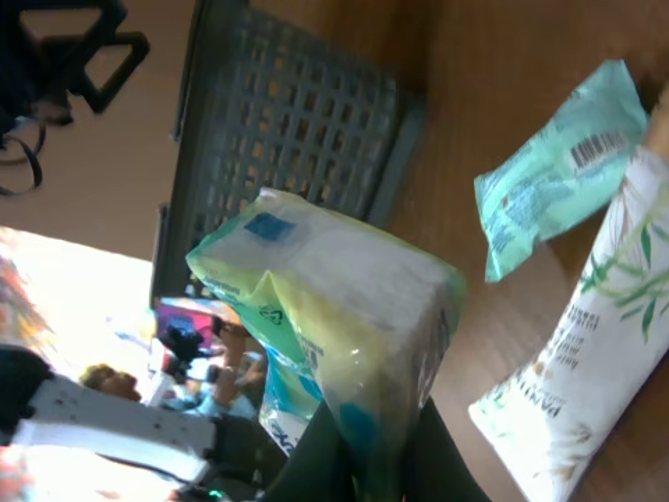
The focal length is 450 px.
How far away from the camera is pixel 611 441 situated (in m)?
0.21

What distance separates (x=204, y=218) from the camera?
1.910ft

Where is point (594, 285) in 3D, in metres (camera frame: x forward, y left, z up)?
(0.179, -0.108, -0.014)

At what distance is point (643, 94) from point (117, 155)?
954mm

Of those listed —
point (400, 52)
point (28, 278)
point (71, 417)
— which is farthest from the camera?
point (28, 278)

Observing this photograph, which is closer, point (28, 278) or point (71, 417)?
point (71, 417)

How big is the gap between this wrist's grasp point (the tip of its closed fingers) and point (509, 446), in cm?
18.6

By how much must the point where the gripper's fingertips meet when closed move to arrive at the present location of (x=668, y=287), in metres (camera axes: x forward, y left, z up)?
(0.073, -0.124, 0.020)

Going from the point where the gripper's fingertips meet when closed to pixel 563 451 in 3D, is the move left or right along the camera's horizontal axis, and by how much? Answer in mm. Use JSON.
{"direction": "right", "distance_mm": 102}

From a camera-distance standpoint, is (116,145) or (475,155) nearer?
(475,155)

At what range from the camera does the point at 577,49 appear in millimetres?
300

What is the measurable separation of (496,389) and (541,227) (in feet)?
0.32

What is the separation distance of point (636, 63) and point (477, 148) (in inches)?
6.96

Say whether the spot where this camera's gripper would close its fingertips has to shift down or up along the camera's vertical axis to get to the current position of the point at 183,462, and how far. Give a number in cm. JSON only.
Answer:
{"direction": "down", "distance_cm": 21.2}

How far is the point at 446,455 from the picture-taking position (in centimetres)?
6.5

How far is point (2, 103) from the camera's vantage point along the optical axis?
0.33 m

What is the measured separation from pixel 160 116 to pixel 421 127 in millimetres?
596

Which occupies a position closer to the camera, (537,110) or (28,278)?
(537,110)

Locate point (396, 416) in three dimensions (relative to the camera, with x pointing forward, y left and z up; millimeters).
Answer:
(73, -10, -27)

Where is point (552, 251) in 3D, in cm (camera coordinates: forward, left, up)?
(27.8, -13.9, 0.0)

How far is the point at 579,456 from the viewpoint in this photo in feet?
0.68

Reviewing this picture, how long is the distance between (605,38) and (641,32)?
0.103 ft

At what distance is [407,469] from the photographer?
6.7 centimetres

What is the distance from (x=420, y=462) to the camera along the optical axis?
6.3 cm

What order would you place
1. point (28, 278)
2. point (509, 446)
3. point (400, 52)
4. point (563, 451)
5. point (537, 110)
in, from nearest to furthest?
point (563, 451) → point (509, 446) → point (537, 110) → point (400, 52) → point (28, 278)

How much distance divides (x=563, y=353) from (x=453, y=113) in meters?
0.36

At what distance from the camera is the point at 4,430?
0.48 m
